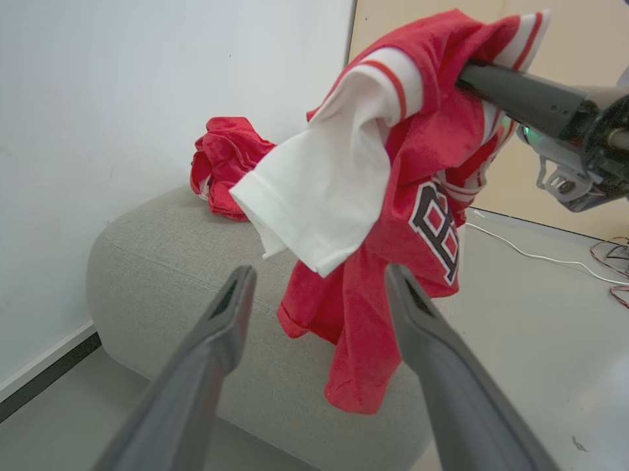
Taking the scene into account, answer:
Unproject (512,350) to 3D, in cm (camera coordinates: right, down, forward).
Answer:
(51.4, 29.9, 80.8)

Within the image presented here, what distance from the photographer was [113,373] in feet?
2.05

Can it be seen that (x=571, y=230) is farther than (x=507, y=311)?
Yes

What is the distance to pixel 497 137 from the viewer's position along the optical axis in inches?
7.40

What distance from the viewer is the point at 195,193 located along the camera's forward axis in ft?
1.67

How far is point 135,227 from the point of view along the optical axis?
47.4cm

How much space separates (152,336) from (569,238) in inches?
66.01

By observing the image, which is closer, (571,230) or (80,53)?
(80,53)

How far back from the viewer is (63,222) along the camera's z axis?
54.1 centimetres

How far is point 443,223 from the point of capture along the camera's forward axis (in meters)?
0.19

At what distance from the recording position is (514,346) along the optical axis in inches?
32.32

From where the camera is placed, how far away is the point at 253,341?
38.0 cm

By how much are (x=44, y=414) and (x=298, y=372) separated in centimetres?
52.2

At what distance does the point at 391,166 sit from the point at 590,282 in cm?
135.2

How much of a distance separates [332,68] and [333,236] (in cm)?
144.4

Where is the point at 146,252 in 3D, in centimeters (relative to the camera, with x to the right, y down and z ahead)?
(-23.5, 2.4, 44.1)

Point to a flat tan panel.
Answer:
(587, 39)

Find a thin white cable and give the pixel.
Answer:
[521, 252]
